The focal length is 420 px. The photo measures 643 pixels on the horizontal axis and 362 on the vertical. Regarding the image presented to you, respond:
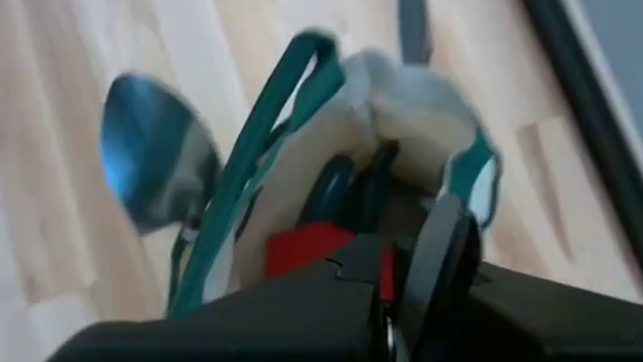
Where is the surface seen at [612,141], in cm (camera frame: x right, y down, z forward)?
(21.2, -2.9, 29.1)

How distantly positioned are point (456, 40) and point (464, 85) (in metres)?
0.037

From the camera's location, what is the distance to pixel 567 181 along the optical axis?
29.9 cm

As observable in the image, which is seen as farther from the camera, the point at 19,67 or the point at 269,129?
the point at 19,67

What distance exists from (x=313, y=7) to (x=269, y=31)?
3.9 cm

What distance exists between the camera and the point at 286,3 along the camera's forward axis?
318 mm

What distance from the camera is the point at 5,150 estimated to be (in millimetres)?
295

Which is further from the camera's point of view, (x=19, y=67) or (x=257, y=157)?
(x=19, y=67)

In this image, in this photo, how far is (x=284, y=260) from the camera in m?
0.177

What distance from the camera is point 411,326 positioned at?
73 mm

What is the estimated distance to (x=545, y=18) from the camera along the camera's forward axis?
0.308 metres

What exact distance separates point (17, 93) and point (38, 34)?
1.79 inches

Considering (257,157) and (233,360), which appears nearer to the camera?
(233,360)

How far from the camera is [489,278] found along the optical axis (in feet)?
0.231

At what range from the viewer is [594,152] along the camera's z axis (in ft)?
0.981

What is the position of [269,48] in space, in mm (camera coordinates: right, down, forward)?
(-38, -98, 312)

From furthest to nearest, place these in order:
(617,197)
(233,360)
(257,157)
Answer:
(617,197)
(257,157)
(233,360)

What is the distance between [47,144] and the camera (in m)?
0.296

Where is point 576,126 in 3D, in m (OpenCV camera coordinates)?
(0.194, -0.041, 0.306)

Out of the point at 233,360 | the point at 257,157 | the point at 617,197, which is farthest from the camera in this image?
the point at 617,197

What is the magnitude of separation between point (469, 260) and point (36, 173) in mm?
314

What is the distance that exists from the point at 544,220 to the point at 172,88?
284 mm

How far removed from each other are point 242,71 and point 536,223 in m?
0.240
